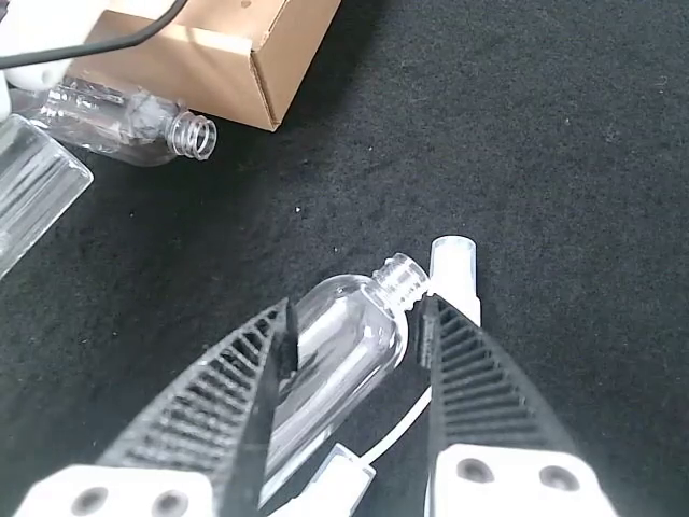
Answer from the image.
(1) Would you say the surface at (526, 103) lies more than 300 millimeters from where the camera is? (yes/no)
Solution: No.
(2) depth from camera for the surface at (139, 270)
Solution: 207 millimeters.
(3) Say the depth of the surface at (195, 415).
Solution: 101 millimeters.
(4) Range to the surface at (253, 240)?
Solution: 207 millimeters.
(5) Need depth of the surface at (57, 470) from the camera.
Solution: 180 millimeters.
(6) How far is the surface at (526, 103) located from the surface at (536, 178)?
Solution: 38 millimeters.
